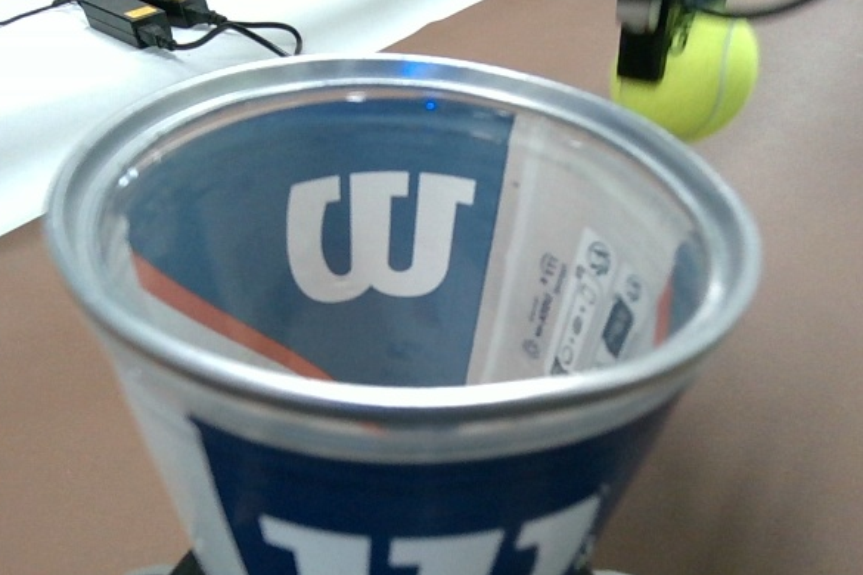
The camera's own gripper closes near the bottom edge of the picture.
- Is the held ball near (694, 72) rightward of where the gripper currently is?
A: Yes B: No
- A: Yes
- Give the two-axis move, ignoring depth, that centers the gripper on the can near (397, 344).
A: right by 0cm, then down by 6cm B: right by 0cm, then up by 6cm
- B: right by 0cm, then up by 6cm
- Question for the scene: gripper goes 6cm ahead in its facing direction — is the held ball near (694, 72) still beyond it?
A: No B: Yes
- B: Yes
